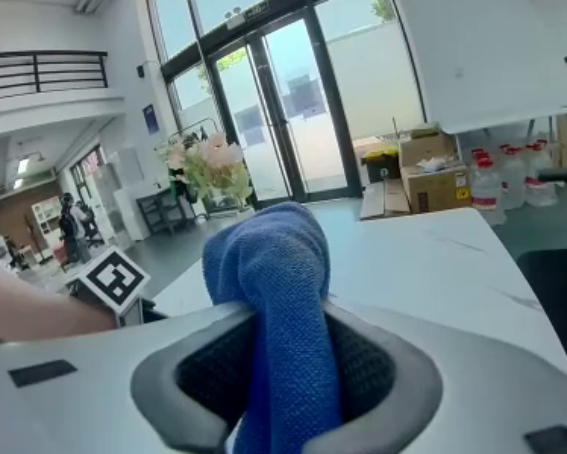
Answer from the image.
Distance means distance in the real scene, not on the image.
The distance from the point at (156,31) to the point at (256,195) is 3.34m.
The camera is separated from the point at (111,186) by 3.85m.
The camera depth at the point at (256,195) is 3.39m.
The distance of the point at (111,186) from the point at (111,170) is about 0.30m.
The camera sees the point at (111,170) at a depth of 3.76m.
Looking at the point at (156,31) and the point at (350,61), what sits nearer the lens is the point at (350,61).
